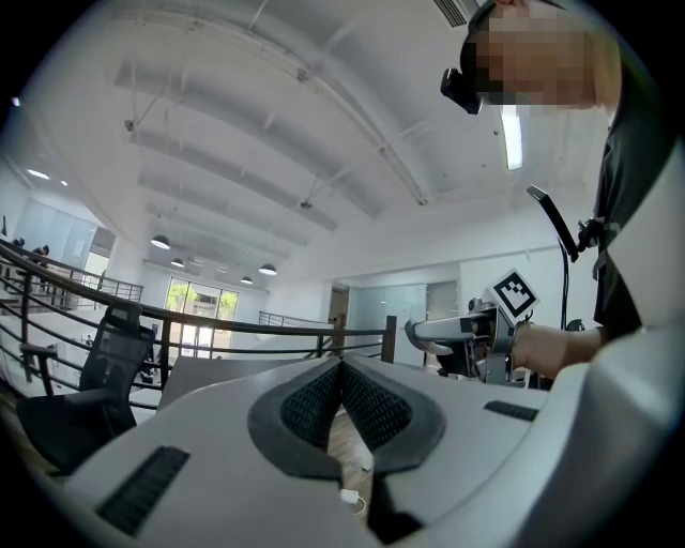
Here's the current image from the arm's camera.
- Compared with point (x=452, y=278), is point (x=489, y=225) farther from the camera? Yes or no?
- No
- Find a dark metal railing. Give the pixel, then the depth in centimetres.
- (x=268, y=330), 136 cm
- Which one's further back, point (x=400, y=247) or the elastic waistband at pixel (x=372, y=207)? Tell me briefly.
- This image doesn't seem to have an elastic waistband in it.
